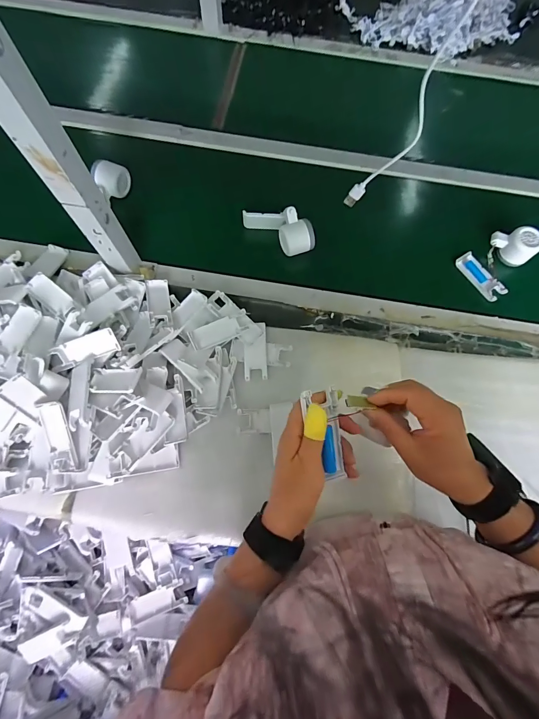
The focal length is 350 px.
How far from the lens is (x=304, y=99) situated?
92.0 centimetres

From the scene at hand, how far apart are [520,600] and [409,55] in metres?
1.125

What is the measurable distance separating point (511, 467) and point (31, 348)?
2.678ft

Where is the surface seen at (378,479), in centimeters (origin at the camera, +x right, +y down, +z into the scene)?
(17.2, 18.9, 55.1)

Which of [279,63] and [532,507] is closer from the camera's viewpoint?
[532,507]

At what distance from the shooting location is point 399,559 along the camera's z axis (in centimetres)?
29.8

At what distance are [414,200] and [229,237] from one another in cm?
41.8

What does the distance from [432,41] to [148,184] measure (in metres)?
0.765

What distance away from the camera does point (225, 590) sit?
33.3 cm

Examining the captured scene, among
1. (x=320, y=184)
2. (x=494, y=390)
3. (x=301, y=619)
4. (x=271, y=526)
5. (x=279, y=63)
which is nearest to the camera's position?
(x=301, y=619)

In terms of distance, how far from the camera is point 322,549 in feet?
1.074

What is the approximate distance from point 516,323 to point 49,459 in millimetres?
827

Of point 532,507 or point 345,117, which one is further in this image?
point 345,117

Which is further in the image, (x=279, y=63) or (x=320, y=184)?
(x=279, y=63)

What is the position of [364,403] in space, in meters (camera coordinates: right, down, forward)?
(0.096, 0.044, 0.352)

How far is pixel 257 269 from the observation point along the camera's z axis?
2.827ft

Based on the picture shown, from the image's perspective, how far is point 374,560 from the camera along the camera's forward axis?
300 millimetres

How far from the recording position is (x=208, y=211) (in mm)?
823

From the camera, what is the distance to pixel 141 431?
0.531m

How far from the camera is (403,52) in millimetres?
864

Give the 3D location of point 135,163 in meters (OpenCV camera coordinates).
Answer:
(-0.281, -0.410, 0.729)

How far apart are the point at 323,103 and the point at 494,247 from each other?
602mm

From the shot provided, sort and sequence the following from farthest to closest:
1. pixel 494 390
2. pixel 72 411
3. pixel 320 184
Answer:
pixel 320 184
pixel 494 390
pixel 72 411
